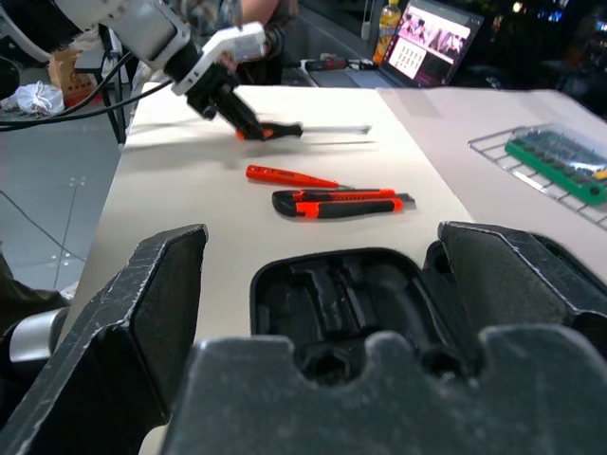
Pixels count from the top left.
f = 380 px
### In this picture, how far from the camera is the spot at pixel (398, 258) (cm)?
Roughly 30.6cm.

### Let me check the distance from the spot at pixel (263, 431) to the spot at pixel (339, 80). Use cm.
Roughly 110.9cm.

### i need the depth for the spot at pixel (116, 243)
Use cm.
Roughly 32.6cm.

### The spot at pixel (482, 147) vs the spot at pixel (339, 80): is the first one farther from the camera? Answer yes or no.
No.

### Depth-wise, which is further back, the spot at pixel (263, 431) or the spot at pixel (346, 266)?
The spot at pixel (346, 266).

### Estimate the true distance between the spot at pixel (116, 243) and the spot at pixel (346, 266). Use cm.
Roughly 20.2cm.

